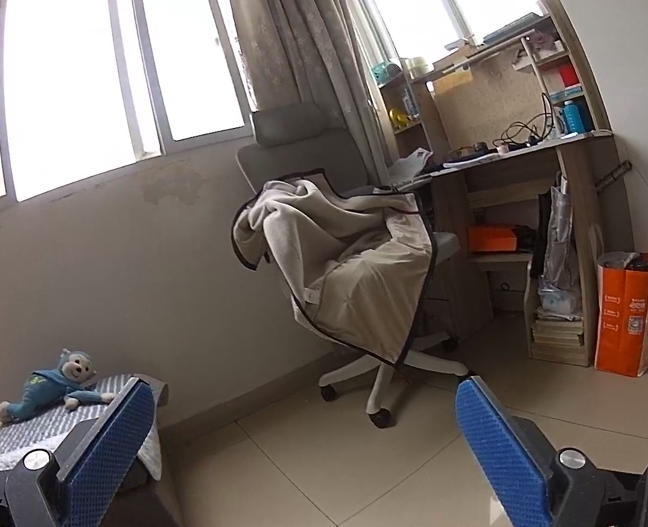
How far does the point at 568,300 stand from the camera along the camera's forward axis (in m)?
0.98

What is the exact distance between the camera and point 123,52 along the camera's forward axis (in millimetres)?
1204

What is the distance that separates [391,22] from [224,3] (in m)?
0.90

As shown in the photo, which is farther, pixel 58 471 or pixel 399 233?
pixel 399 233

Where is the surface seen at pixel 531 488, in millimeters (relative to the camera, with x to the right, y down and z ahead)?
(49, 52, 65)

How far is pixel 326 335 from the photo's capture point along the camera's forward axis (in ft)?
3.01

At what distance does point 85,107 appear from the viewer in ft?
3.75

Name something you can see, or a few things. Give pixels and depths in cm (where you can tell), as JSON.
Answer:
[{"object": "desk", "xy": [517, 156]}, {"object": "blanket-draped office chair", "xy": [367, 270], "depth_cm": 93.7}]

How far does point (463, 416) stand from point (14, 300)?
1.39 m

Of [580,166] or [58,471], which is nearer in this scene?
[58,471]

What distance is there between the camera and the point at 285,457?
3.329 ft

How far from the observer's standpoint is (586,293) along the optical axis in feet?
2.95

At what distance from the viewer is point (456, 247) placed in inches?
43.93

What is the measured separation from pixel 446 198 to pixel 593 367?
0.86 meters

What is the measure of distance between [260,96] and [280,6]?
1.443 feet

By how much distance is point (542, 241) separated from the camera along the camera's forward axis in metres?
1.00

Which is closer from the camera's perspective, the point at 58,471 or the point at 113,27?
the point at 58,471

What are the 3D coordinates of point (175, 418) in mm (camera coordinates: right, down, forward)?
(-549, 571, 1223)
